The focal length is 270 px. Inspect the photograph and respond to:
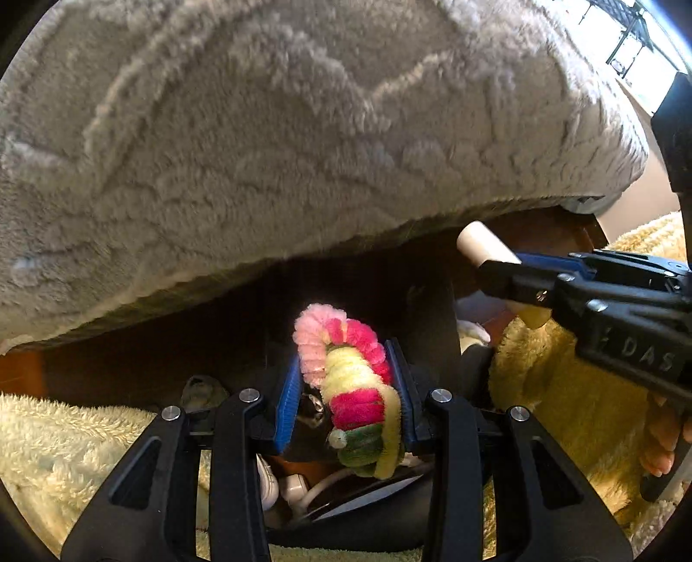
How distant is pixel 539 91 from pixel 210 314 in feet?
1.514

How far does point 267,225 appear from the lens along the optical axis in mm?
105

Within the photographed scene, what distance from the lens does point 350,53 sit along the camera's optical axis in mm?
55

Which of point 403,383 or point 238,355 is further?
point 238,355

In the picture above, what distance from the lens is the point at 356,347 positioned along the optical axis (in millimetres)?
99

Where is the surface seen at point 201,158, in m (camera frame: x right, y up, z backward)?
(-0.044, 0.037, -0.067)

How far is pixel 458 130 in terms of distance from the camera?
0.316ft

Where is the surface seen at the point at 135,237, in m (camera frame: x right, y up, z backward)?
(-0.081, 0.016, -0.078)

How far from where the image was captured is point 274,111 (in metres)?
0.064

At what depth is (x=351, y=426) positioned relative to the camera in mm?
80

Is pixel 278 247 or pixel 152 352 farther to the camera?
pixel 152 352

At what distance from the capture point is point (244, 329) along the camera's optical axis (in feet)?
1.280

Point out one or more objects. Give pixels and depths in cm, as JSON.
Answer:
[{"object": "tube", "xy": [485, 244], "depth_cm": 12.1}, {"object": "plug", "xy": [294, 484], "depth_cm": 31.8}, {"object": "large grey fleece cushion", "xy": [303, 129], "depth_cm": 7.3}]

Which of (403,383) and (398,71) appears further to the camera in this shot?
(403,383)

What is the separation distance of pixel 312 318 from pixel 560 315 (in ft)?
0.319

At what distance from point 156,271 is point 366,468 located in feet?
0.396

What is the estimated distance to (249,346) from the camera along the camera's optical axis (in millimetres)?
385

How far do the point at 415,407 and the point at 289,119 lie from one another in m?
0.095
